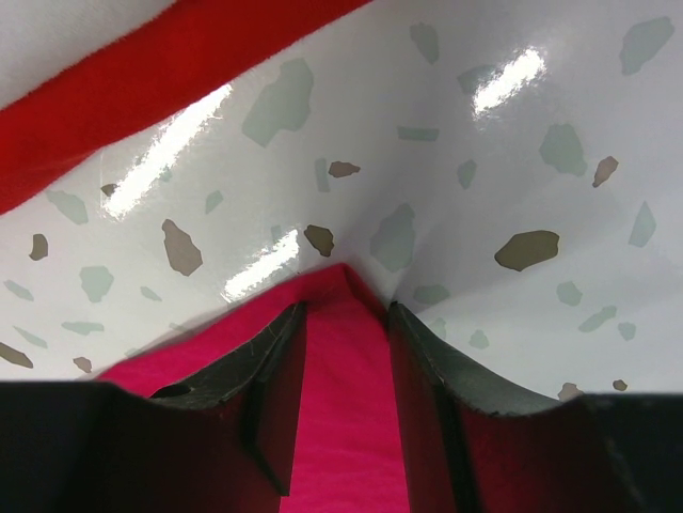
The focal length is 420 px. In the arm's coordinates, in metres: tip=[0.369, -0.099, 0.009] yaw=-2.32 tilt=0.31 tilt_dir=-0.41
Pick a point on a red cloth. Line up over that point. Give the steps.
Red cloth: at (349, 470)
Where the gripper would land: (346, 312)
Gap right in the image ≈ 0.000 m
Gap up in the image ≈ -0.109 m
Image right, in the arm's axes = (cos(yaw), sin(yaw)) = (cos(-2.32), sin(-2.32)) = (-0.681, -0.732)
Image up, in the arm's axes = (-sin(yaw), cos(yaw)) = (0.732, -0.681)
Move = gap right × image right + gap up × image up = 0.000 × (-0.681, -0.732) + (-0.109) × (0.732, -0.681) = (-0.080, 0.074) m
Target = tip + move = (0.369, -0.099) + (-0.080, 0.074) = (0.289, -0.025) m
Length of the move = √((-0.080)² + 0.074²) = 0.109 m
Already lined up (within 0.02 m)? 0.109 ≥ 0.02, so no
